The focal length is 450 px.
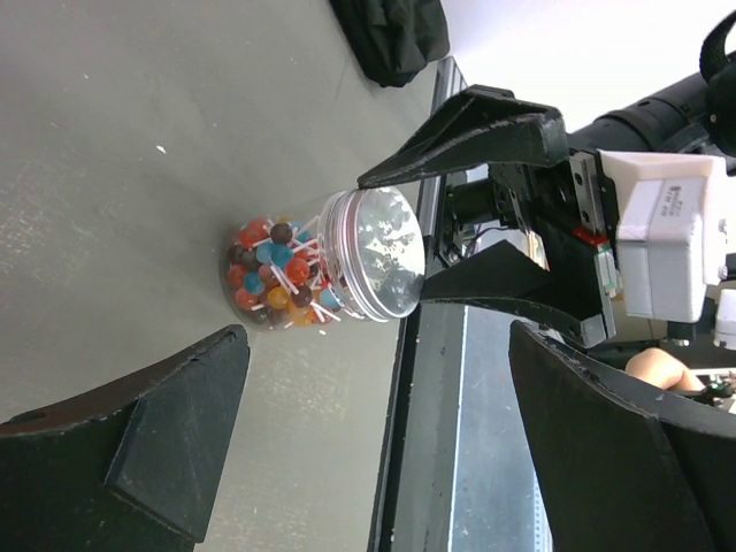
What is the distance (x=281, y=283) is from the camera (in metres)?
0.278

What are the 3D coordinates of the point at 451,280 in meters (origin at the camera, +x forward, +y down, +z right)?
(0.298, 0.002, 0.051)

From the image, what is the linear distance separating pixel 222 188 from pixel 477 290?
0.613 feet

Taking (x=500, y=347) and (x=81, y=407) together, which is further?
(x=500, y=347)

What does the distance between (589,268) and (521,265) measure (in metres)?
0.063

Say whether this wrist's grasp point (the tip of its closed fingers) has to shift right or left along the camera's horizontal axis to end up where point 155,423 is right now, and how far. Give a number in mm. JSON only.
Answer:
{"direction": "left", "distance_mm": 45}

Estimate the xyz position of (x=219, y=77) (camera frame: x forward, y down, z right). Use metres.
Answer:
(0.325, -0.145, -0.113)

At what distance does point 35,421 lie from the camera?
2.81 inches

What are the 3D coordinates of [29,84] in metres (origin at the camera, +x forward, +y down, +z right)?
(0.219, -0.095, -0.169)

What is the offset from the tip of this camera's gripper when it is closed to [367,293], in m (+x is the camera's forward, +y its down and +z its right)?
(0.104, -0.010, -0.005)

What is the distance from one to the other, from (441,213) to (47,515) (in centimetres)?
58.7

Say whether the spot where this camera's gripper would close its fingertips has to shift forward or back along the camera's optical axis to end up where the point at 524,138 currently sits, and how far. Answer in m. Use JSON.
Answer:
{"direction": "forward", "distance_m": 0.041}

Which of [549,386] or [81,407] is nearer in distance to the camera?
[81,407]

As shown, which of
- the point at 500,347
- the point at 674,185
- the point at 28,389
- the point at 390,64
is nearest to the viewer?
the point at 674,185

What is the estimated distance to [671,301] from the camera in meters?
0.157

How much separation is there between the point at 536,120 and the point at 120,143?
22.3cm

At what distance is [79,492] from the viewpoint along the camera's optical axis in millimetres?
67

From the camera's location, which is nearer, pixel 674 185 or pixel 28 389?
pixel 674 185

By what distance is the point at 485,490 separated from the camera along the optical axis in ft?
2.007

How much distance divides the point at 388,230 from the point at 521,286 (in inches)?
3.41

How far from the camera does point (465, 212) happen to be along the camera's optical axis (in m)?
0.626

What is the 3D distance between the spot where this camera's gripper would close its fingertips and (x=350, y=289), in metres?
0.104

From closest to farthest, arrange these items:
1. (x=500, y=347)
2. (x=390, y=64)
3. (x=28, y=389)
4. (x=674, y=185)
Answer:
(x=674, y=185), (x=28, y=389), (x=390, y=64), (x=500, y=347)

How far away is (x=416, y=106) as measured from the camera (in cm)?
62.8

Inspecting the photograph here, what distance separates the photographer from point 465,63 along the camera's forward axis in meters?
0.803

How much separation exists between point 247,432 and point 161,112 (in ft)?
0.703

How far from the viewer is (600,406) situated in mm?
87
